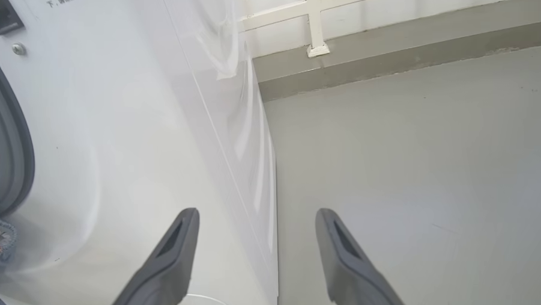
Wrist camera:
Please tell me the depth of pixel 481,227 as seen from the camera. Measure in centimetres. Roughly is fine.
Approx. 48 cm
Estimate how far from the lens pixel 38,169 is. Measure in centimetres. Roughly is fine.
Approx. 25 cm
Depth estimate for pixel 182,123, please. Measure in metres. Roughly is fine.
Approx. 0.20 m
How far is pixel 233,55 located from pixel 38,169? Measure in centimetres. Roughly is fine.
Approx. 27 cm
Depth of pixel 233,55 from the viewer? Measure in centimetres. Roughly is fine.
Approx. 40 cm
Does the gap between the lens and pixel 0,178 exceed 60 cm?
No
